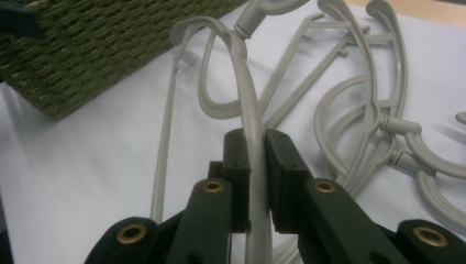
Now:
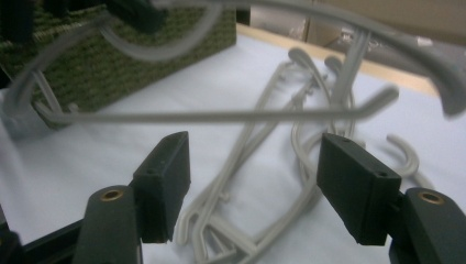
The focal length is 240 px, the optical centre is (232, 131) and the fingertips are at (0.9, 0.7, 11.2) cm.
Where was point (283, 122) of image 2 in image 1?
[305, 99]
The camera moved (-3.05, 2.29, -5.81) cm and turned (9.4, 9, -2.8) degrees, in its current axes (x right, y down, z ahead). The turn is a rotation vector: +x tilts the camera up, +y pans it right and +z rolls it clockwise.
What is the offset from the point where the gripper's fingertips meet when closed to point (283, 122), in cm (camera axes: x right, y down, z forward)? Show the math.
Match in image 1: (305, 99)
Lens distortion: small
Corrected for the turn = (305, 99) rotated by (-9.4, -9, 2.8) degrees = (265, 142)
Parallax in y = 142 - 122 = 20 px
Pixels from centre = 142 - 131 = 11 px
Depth = (focal length · move down - pixels from centre · move ahead) / parallax = (240 · 2.29 - 11 · (-5.81)) / 20 = (549.6 - (-63.91)) / 20 = 613.51 / 20 = 30.7 cm
Right of the camera = (x - centre x) · depth / focal length = (283 - 232) · 30.7 / 240 = 6.5 cm
Down from the camera = (y - centre y) · depth / focal length = (122 - 131) · 30.7 / 240 = -1.2 cm
Offset = (right, down, depth) - fingertips = (6.5, -1.2, 30.7) - (0.9, 0.7, 11.2) = (5.6, -1.9, 19.5) cm
Between the fingers? no
